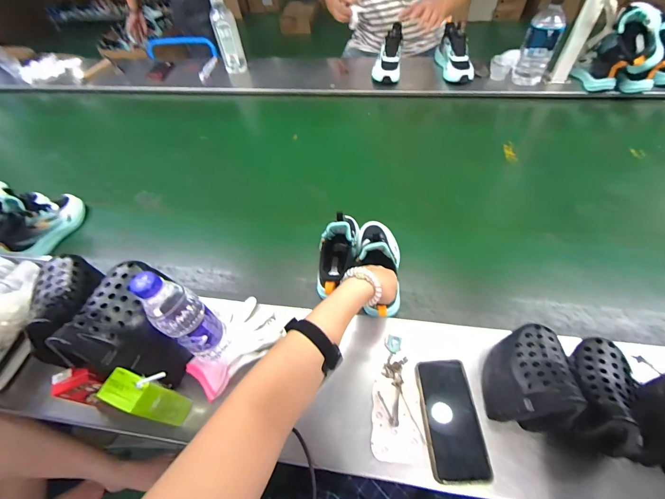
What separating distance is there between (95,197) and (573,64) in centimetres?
139.1

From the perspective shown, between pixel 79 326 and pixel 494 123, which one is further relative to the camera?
pixel 494 123

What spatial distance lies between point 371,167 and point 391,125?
14.7cm

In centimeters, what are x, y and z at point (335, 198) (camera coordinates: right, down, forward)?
(1.0, -17.2, 103.5)

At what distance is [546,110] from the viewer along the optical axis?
40.54 inches

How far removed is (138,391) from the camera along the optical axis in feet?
1.257

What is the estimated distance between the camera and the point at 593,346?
0.424 m

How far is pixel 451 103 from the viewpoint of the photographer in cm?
104.9

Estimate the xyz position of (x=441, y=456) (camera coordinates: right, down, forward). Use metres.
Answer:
(0.151, 0.285, 0.427)

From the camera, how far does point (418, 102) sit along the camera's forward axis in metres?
1.009

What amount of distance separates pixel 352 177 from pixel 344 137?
0.129 m

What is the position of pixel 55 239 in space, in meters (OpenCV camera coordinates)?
(-0.632, -0.023, 0.706)

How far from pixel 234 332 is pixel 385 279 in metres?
0.276

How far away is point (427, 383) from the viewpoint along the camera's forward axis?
0.482 metres

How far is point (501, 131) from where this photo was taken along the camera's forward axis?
1136 mm

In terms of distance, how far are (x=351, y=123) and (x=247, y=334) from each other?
0.725 meters

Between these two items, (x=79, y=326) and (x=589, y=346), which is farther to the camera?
(x=589, y=346)

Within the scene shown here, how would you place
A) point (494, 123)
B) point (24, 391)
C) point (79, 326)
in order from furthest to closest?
point (494, 123) → point (24, 391) → point (79, 326)

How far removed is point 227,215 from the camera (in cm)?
85.0

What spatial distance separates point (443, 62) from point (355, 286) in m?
0.934

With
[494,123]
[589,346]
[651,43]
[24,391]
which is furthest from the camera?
[494,123]

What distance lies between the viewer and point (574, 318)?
21.87 inches

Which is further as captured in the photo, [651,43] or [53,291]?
[651,43]
